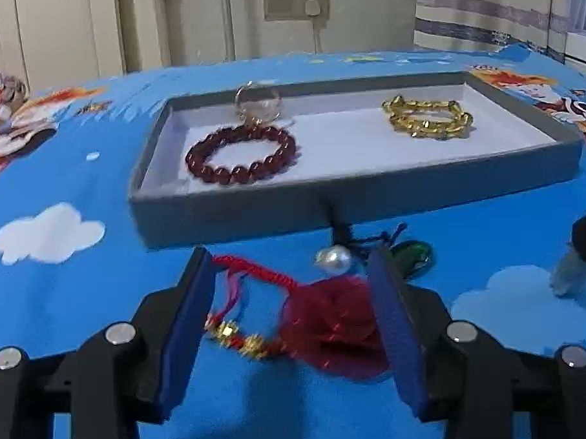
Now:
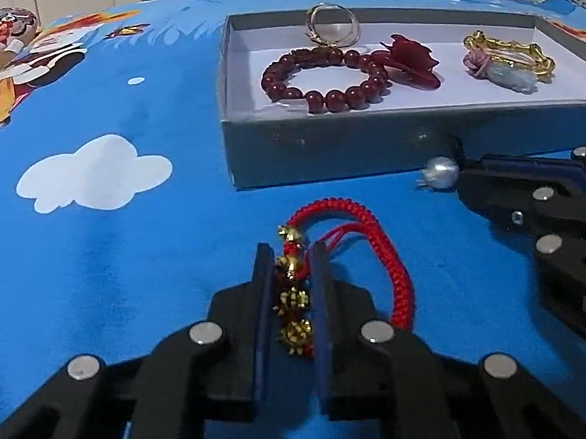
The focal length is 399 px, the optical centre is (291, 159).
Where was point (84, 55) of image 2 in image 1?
[55, 131]
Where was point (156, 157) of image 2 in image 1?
[94, 222]
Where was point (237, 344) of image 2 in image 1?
on the gripper
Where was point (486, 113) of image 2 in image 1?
[353, 181]
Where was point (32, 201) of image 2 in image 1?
[0, 255]
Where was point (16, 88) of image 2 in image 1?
out of view
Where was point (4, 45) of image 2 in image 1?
out of view
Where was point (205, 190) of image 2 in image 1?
[124, 250]
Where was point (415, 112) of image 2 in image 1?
[282, 185]
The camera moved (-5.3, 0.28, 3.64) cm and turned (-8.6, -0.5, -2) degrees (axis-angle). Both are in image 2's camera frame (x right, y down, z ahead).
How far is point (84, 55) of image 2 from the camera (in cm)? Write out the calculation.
Match in image 1: (55, 131)
Lens distortion: too large to triangulate
Depth ≈ 33.3 cm
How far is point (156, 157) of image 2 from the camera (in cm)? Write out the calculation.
Match in image 1: (94, 222)
Lens distortion: too large to triangulate
Depth ≈ 18.9 cm
